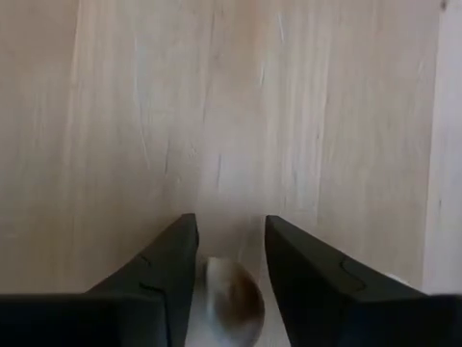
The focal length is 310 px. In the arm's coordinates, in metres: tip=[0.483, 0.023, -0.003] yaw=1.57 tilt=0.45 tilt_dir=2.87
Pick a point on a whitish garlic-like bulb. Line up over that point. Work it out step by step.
Whitish garlic-like bulb: pixel (233, 295)
Spot straight below the gripper: (231, 228)
Gap right in the image ≈ -0.003 m
Gap up in the image ≈ -0.019 m
Image right, in the arm's axes = (cos(yaw), sin(yaw)) = (cos(1.57), sin(1.57)) = (0.001, 1.000)
Image up, in the arm's axes = (-sin(yaw), cos(yaw)) = (-1.000, 0.001)
Move = gap right × image right + gap up × image up = -0.003 × (0.001, 1.000) + (-0.019) × (-1.000, 0.001) = (0.019, -0.003) m
New position = tip + move = (0.483, 0.023) + (0.019, -0.003) = (0.502, 0.020) m
Length of the move = √(0.019² + (-0.003)²) = 0.019 m
Already lined up (within 0.02 m)? 0.019 < 0.02, so yes
